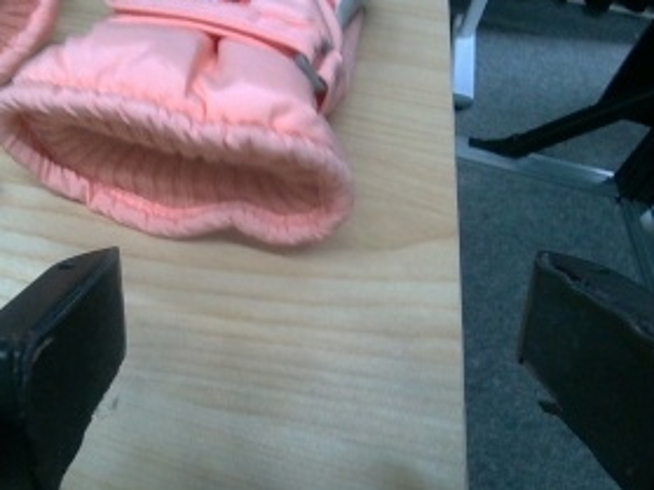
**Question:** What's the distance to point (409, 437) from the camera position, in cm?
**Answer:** Close to 12.6 cm.

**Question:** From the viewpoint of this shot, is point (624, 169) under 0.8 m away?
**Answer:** no

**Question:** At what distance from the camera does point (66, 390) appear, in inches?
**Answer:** About 2.7 in.

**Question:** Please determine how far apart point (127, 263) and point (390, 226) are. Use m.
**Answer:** It's about 0.085 m.

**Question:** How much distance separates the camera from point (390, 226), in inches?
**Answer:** Estimated at 6.8 in.

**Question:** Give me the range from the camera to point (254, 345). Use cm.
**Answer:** I'd say 13.4 cm.

